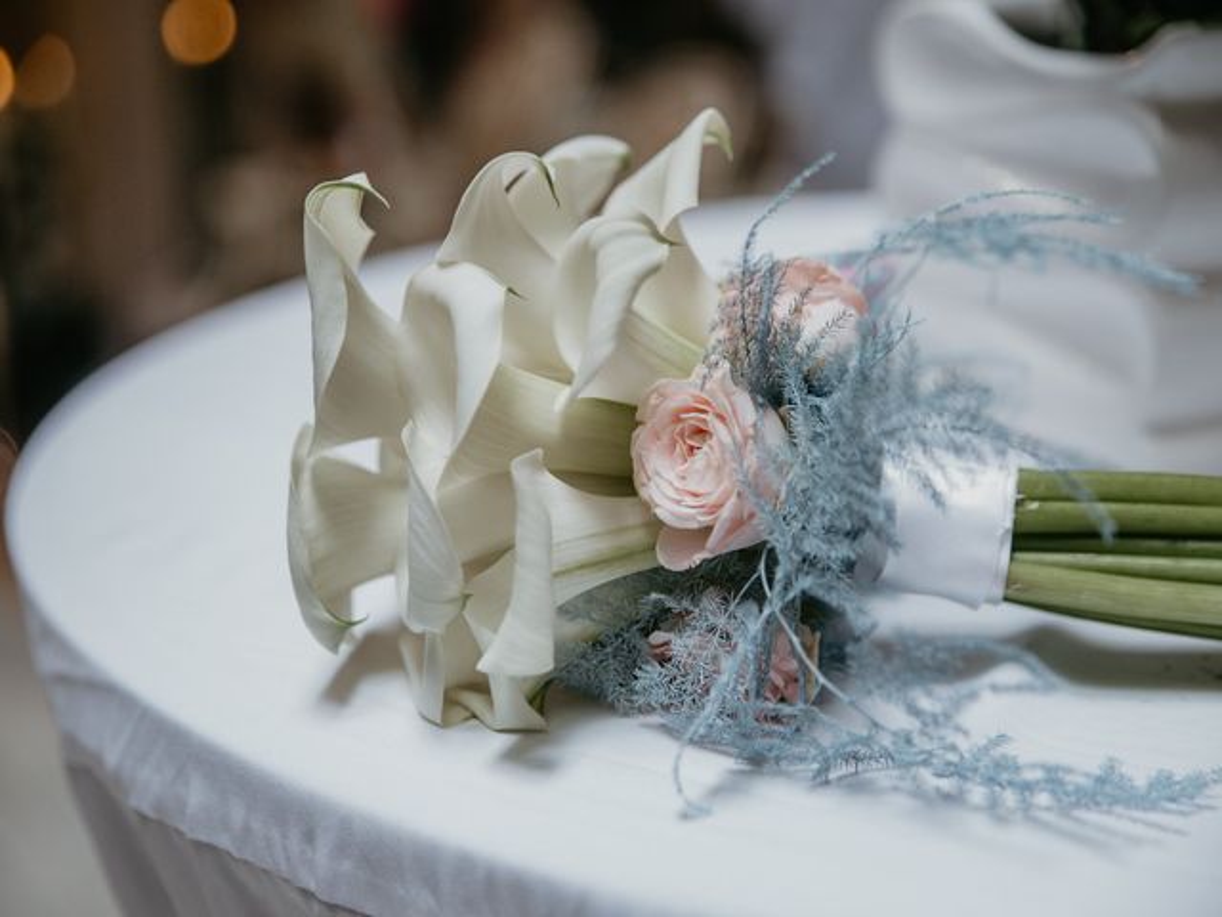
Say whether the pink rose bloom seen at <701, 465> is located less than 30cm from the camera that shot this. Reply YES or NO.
NO

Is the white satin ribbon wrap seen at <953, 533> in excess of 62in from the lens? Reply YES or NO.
NO

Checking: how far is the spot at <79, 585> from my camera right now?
Depth: 79cm.

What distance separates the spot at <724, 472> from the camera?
65cm, roughly.

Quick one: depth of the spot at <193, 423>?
I'd say 97cm.

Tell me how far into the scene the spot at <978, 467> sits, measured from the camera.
About 70cm.

